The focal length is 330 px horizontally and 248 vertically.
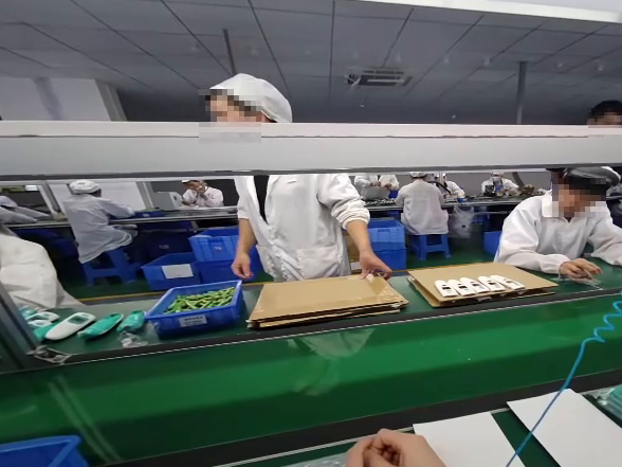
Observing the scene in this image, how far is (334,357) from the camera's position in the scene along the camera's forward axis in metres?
1.449

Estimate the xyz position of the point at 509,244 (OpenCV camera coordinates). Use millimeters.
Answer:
(772, 46, 1153)

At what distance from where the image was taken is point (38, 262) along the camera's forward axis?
135.3 centimetres

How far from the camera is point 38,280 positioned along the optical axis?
1278 mm

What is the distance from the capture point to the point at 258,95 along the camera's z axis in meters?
1.155

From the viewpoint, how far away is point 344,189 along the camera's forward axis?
1.183 metres

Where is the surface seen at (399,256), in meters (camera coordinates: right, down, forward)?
(0.918, 0.306, 3.384)

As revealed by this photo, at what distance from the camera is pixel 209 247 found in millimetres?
3653

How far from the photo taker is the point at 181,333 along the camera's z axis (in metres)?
0.891

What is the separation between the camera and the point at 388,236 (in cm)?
308.5

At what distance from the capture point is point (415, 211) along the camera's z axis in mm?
3471
